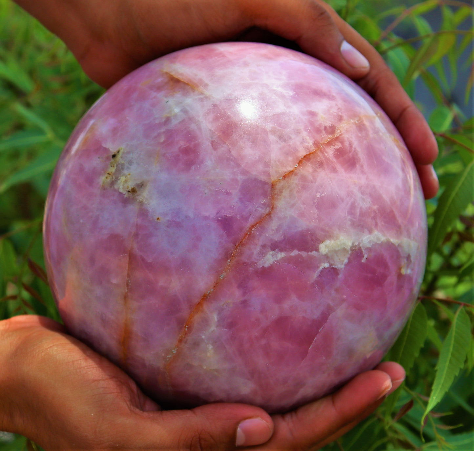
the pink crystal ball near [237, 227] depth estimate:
293mm.
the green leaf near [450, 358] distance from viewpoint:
346mm.
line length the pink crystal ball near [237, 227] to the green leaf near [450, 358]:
132mm.
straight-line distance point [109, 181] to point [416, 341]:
172mm.
